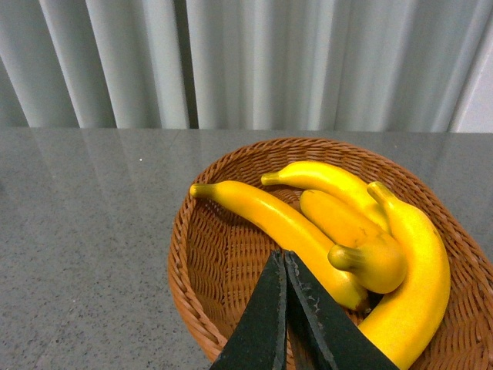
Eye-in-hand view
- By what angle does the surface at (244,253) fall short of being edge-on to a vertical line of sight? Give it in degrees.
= 89
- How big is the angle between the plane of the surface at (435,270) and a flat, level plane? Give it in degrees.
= 12
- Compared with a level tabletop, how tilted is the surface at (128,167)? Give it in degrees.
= 0
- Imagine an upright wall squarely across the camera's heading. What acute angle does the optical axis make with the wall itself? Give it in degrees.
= 58
